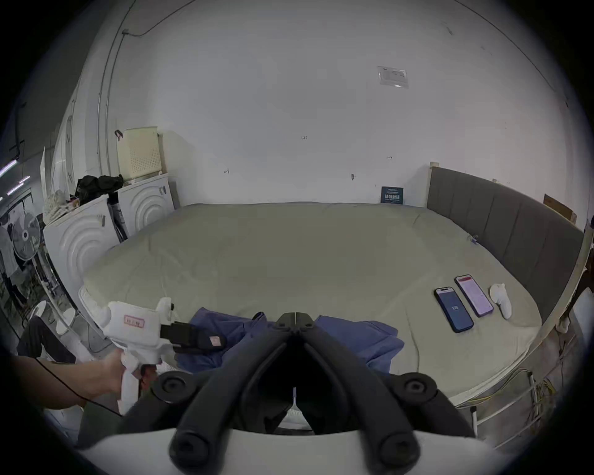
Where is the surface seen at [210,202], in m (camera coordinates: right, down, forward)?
(-0.774, -0.316, 1.439)

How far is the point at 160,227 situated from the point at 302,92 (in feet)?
4.32

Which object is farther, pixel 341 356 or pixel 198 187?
pixel 198 187

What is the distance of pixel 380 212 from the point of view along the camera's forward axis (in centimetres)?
96.1

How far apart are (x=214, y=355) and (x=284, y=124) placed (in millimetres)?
1300

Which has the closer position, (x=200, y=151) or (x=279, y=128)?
(x=279, y=128)

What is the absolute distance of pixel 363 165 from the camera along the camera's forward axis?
3.665 ft

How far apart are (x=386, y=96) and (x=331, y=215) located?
96.8cm

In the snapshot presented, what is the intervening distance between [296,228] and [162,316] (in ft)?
2.10

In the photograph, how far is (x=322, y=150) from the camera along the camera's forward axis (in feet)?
3.67

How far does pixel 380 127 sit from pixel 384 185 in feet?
1.38

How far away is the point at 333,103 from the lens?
0.95 metres

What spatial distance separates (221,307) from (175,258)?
0.38 meters

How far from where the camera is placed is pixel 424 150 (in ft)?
3.17

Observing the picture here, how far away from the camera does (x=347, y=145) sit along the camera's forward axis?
1073 mm

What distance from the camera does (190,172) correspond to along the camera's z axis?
1331mm

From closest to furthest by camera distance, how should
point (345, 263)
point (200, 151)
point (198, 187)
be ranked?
point (345, 263) → point (200, 151) → point (198, 187)

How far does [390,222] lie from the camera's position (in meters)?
0.82

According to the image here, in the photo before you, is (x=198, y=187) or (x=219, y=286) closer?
(x=219, y=286)

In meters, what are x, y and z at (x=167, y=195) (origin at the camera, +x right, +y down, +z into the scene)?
(-1.171, -0.379, 1.278)

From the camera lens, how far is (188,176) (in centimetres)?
135.1

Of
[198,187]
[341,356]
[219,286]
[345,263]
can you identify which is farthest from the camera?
[198,187]

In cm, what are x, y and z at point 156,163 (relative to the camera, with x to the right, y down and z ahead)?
(-130.9, -69.5, 120.0)
